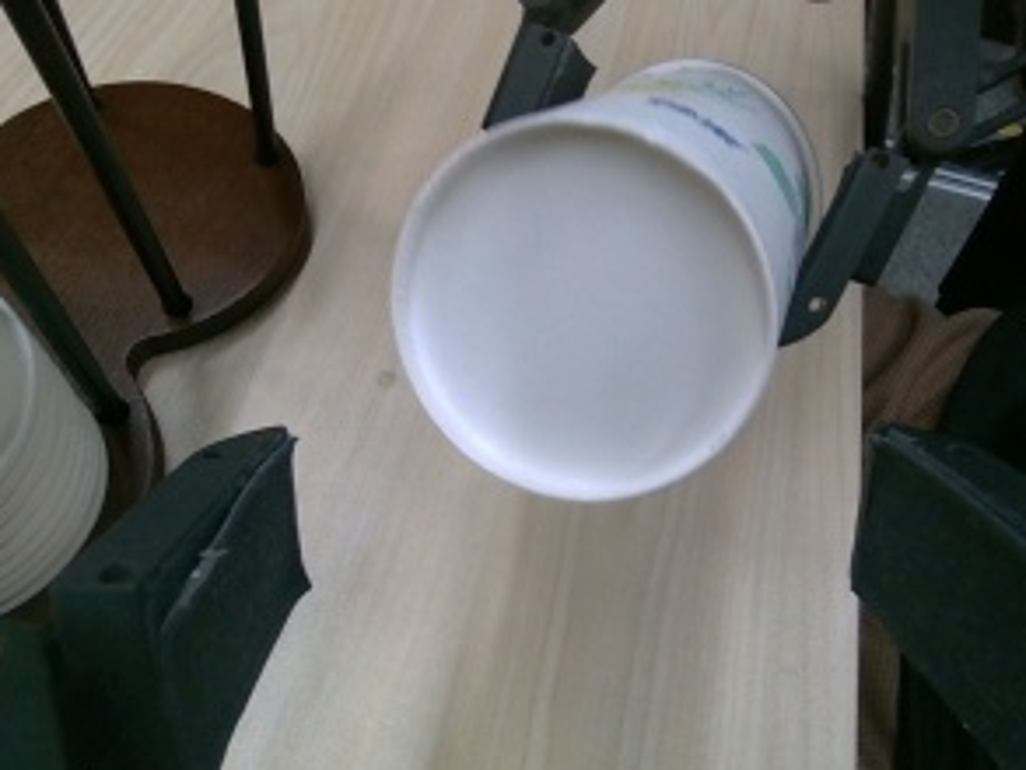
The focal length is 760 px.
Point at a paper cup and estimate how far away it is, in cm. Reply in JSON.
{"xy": [604, 236], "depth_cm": 10.0}
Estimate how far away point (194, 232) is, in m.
0.235
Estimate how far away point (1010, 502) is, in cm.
7.3
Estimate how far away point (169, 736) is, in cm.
6.6
